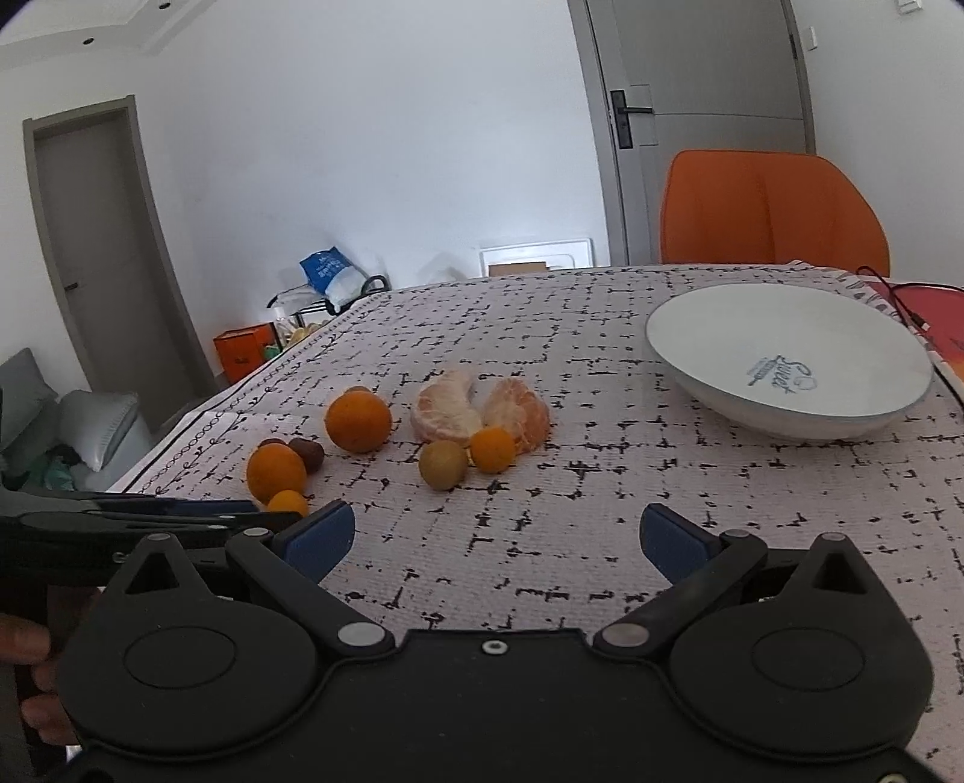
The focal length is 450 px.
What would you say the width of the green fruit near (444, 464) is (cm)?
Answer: 2.6
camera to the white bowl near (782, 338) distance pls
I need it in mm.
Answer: 295
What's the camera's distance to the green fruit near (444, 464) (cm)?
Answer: 23.3
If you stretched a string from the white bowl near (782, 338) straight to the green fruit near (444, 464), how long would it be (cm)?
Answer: 26.8
